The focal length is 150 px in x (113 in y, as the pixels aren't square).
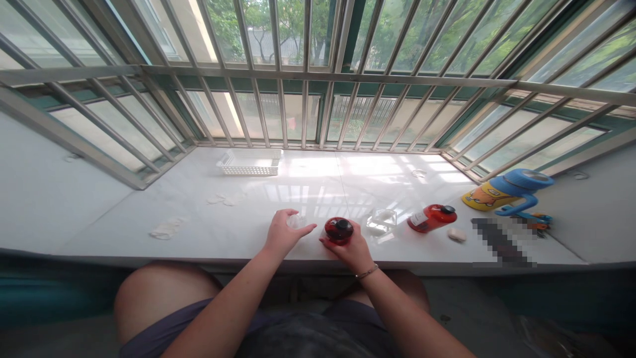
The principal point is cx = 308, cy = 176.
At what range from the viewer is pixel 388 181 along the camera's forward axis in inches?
26.70

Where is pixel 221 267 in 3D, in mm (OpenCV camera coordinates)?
(-309, 427, 545)

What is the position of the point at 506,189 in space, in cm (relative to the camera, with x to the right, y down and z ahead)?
(61.9, 5.1, 47.8)

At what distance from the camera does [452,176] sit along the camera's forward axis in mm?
767

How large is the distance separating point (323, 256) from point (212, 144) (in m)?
0.885

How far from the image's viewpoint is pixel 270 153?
780 mm

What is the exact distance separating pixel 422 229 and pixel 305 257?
39.1 centimetres

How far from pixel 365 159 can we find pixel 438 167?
378mm

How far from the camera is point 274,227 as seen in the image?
0.394 meters

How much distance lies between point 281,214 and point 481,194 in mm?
699

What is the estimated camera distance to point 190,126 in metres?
0.811

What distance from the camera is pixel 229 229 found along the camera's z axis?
0.484 metres

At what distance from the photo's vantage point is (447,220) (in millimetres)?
421

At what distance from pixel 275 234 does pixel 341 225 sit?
16.4cm

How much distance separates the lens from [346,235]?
0.380 metres

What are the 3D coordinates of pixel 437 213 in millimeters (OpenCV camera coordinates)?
(355, 134, 421)

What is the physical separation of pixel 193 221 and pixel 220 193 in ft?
0.468

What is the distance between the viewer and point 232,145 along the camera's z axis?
853mm
